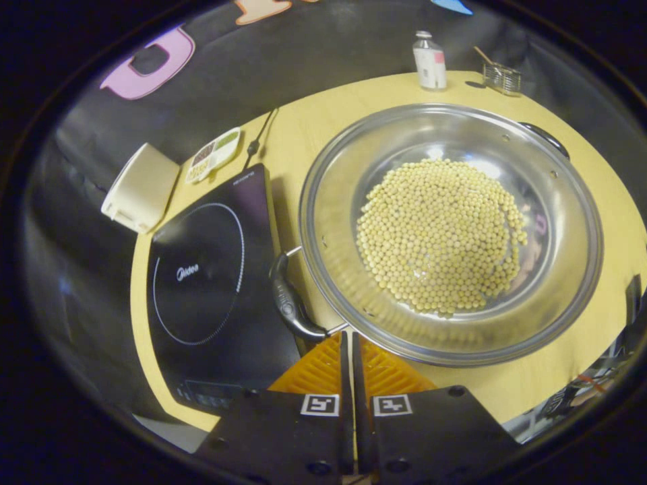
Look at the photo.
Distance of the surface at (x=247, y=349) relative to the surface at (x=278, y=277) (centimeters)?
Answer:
8.5 cm
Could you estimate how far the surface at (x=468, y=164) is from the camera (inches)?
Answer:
8.2 in
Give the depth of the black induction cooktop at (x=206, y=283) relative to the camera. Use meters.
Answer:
0.216 m
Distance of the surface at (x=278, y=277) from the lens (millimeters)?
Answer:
188 mm
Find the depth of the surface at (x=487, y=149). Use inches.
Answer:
7.2 in
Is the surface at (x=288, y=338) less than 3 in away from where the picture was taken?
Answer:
no
